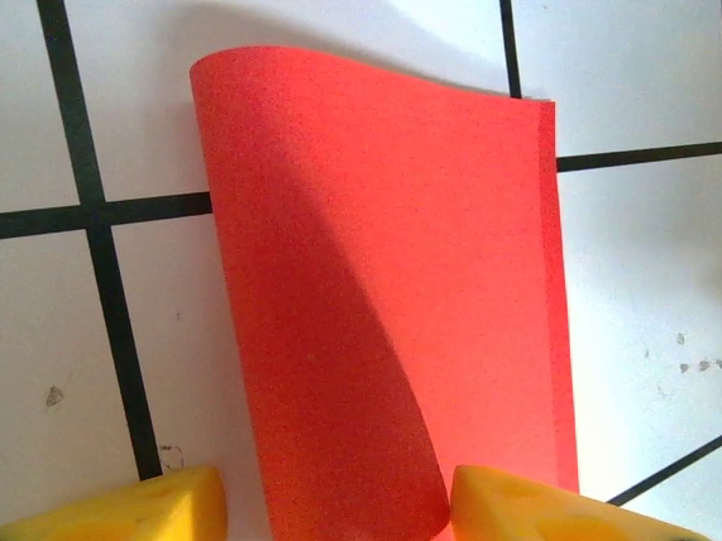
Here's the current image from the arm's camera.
Would you say the red paper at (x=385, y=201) is less than 100 mm from the gripper's fingertips? -> yes
